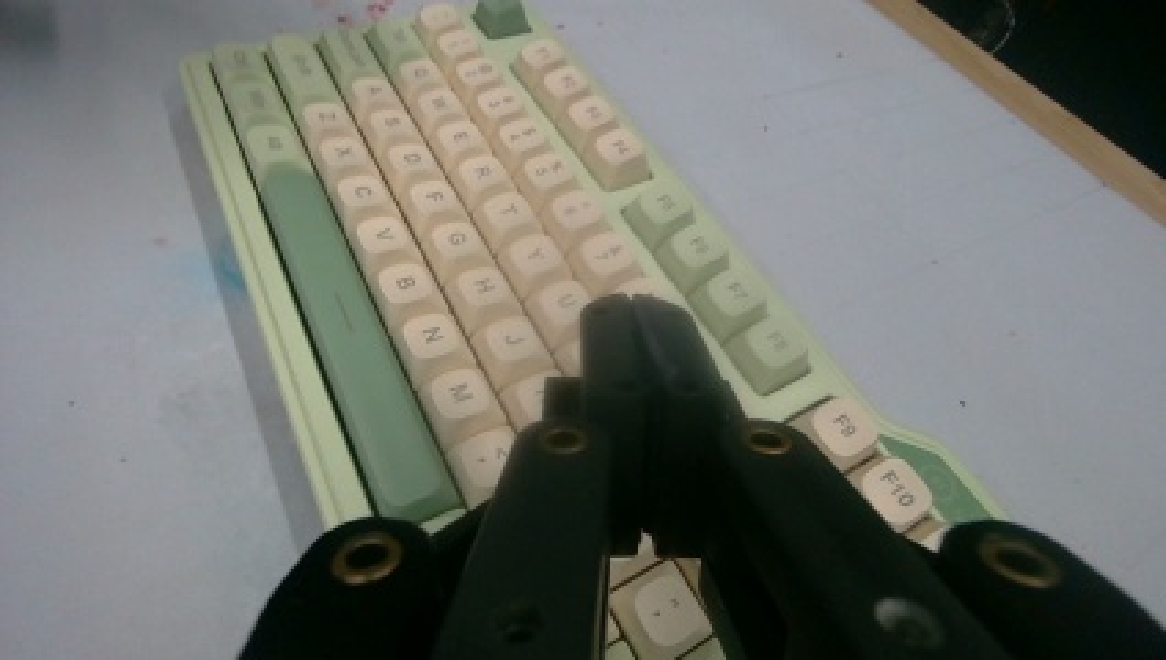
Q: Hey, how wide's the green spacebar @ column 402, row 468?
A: 1.8cm
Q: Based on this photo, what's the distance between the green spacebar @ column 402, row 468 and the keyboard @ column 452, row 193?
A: 9.0cm
